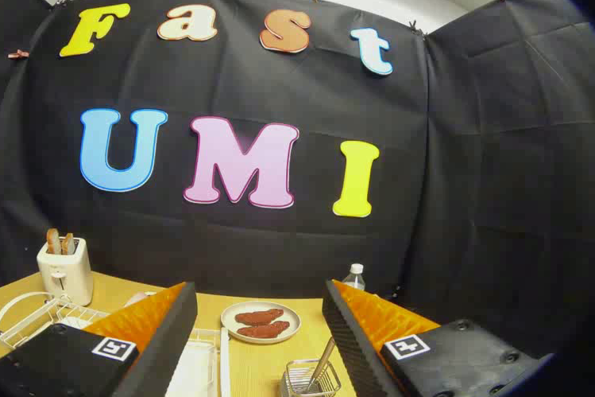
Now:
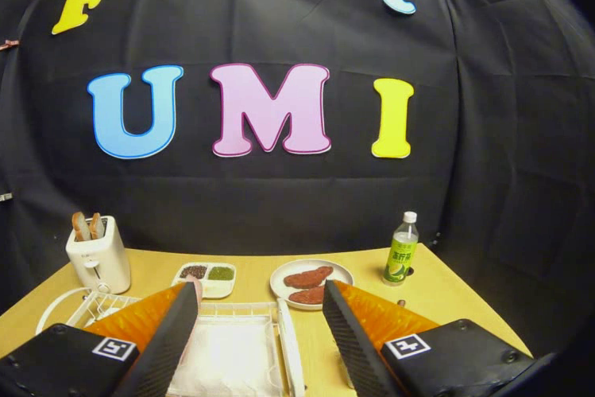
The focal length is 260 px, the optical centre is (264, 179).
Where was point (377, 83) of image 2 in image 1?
[344, 145]
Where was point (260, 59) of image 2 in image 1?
[238, 114]
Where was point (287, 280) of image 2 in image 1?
[238, 317]
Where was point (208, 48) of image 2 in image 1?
[193, 97]
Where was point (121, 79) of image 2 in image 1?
[111, 115]
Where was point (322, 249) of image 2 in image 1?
[274, 294]
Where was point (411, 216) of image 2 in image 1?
[357, 268]
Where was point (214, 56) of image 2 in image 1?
[197, 106]
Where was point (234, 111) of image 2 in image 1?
[207, 162]
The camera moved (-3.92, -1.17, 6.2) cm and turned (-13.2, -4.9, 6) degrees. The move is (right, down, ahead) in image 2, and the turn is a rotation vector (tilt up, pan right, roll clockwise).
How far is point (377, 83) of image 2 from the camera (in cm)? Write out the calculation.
Same point in image 1: (344, 145)
Lens distortion: too large to triangulate
Estimated depth ≈ 74.7 cm
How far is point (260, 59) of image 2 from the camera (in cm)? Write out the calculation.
Same point in image 1: (238, 114)
Lens distortion: too large to triangulate
Estimated depth ≈ 69.8 cm
